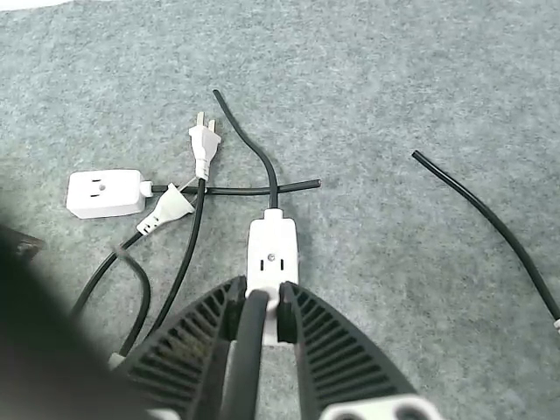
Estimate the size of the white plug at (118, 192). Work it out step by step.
Actual span ≈ 5.6 cm
Opposite edges: (67, 196), (150, 190)
Apparent span = √((150 - 67)² + (196 - 190)²) = 83 px
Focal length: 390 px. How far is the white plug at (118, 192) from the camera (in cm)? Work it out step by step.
Depth = focal length × actual span / apparent span = 390 × 5.6 / 83 = 26.3 cm
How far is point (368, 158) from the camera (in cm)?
27.3
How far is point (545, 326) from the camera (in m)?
0.214
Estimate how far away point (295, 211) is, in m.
0.266
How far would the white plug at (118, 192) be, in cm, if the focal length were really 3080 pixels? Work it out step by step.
Depth = focal length × actual span / apparent span = 3080 × 5.6 / 83 = 207.8 cm
